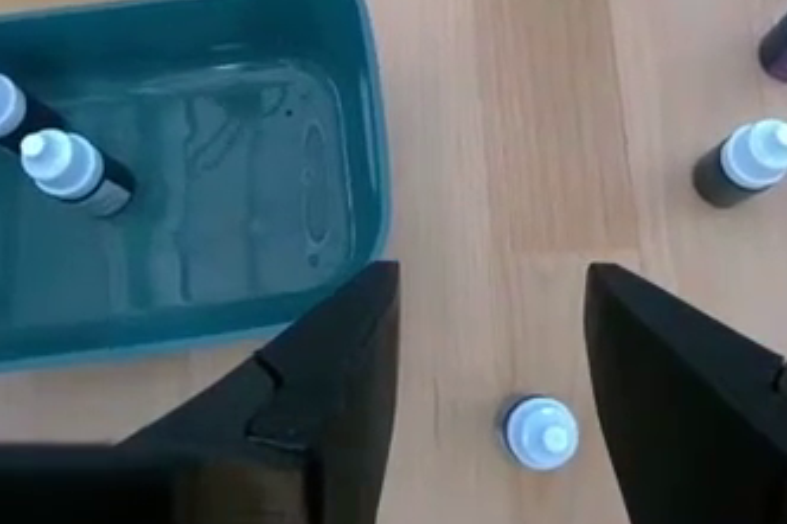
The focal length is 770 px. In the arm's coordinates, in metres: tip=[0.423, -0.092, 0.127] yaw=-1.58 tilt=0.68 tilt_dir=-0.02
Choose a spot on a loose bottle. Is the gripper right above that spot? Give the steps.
Loose bottle: pixel (539, 435)
Where the gripper would land: (451, 363)
Error right in the picture ≈ 0.020 m
Error up in the picture ≈ -0.021 m
Picture right, in the arm's axes = (cos(yaw), sin(yaw)) = (cos(-1.58), sin(-1.58)) = (-0.009, -1.000)
Picture up, in the arm's axes = (-sin(yaw), cos(yaw)) = (1.000, -0.009)
Move = error right × picture right + error up × picture up = 0.020 × (-0.009, -1.000) + (-0.021) × (1.000, -0.009) = (-0.021, -0.020) m
Goal = tip + move = (0.423, -0.092) + (-0.021, -0.020) = (0.402, -0.112) m
Distance to move = √((-0.021)² + (-0.020)²) = 0.029 m
Lined up (within 0.02 m)? 0.029 ≥ 0.02, so no
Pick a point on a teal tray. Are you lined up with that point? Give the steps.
Teal tray: pixel (224, 179)
Where the gripper would land: (451, 363)
Error right in the picture ≈ -0.073 m
Error up in the picture ≈ 0.057 m
Picture right, in the arm's axes = (cos(yaw), sin(yaw)) = (cos(-1.58), sin(-1.58)) = (-0.009, -1.000)
Picture up, in the arm's axes = (-sin(yaw), cos(yaw)) = (1.000, -0.009)
Move = error right × picture right + error up × picture up = -0.073 × (-0.009, -1.000) + 0.057 × (1.000, -0.009) = (0.058, 0.072) m
Goal = tip + move = (0.423, -0.092) + (0.058, 0.072) = (0.481, -0.020) m
Distance to move = √(0.058² + 0.072²) = 0.092 m
Lined up (within 0.02 m)? 0.092 ≥ 0.02, so no
